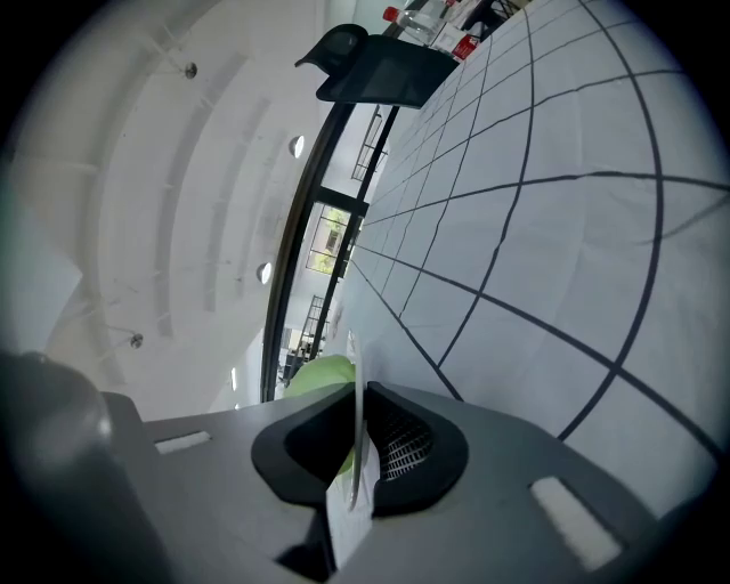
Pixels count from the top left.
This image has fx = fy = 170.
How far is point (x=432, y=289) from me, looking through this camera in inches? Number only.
5.0
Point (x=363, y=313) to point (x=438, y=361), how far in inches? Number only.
7.3
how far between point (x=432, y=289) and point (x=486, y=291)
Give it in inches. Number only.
1.9
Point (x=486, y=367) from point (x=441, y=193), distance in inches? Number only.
6.0
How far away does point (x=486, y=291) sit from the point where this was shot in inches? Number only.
3.2
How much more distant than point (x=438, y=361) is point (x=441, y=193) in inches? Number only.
1.7
